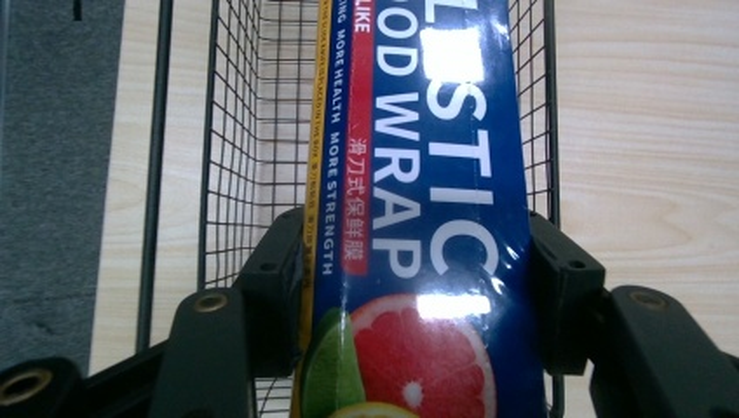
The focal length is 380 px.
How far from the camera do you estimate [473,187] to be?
0.276 feet

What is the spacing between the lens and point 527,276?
8.0 centimetres

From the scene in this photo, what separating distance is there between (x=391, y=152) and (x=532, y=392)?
0.06 meters

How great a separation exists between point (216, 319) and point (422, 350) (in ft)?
0.12

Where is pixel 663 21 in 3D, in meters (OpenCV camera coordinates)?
(0.200, -0.128, 0.256)

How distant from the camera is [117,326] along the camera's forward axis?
222 mm

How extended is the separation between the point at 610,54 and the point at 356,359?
0.28m

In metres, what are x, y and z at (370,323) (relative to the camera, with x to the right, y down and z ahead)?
(0.000, 0.022, 0.074)

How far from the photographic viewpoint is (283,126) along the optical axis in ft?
0.77

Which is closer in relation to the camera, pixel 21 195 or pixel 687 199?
pixel 687 199

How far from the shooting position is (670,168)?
0.817 ft

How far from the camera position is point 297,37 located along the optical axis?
238mm

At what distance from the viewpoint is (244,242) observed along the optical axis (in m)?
0.23

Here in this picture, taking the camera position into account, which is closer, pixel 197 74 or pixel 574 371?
pixel 574 371

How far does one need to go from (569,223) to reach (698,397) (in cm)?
21.2

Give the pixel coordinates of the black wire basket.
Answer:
[253, 131]

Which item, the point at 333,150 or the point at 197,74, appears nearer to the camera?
the point at 333,150

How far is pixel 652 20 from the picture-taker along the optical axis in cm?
25.6
